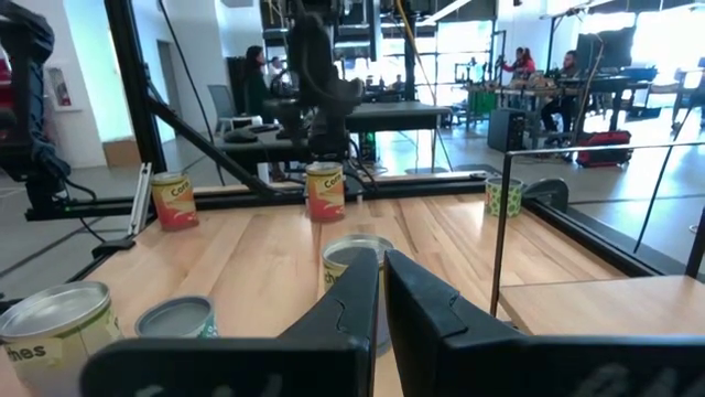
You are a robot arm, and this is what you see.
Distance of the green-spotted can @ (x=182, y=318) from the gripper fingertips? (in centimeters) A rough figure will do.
About 24cm.
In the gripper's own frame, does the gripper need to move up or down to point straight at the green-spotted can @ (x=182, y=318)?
Down.
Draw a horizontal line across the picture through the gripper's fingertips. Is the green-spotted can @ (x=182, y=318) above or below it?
Below.
